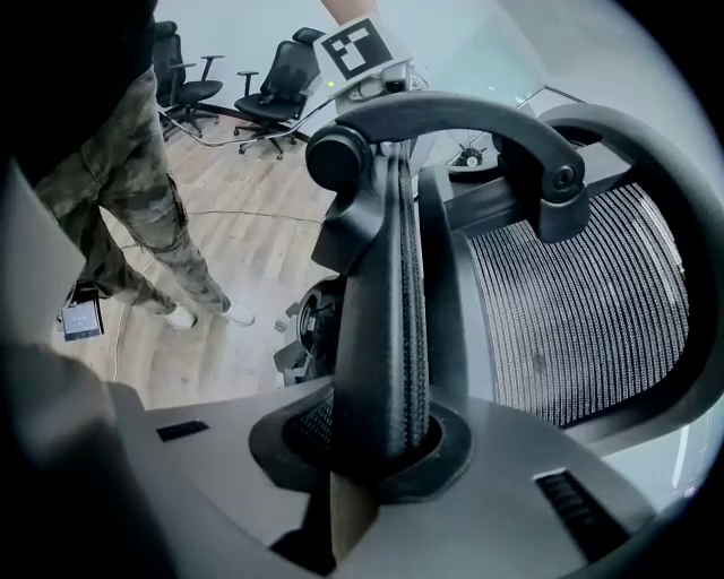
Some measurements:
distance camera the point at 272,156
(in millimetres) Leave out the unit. 1344
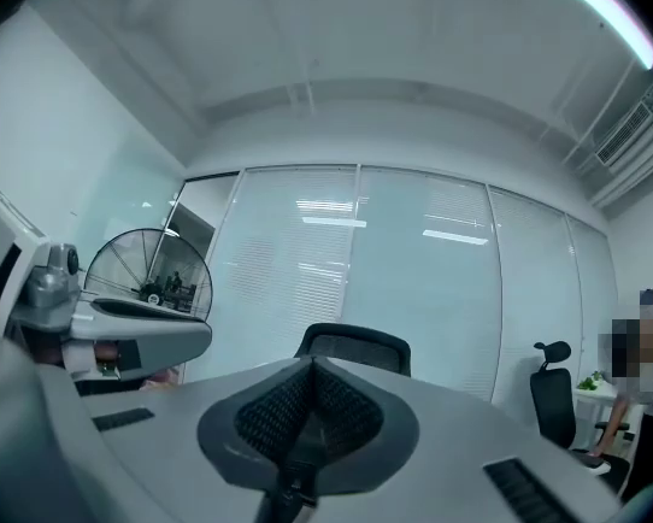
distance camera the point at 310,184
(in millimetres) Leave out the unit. 1390
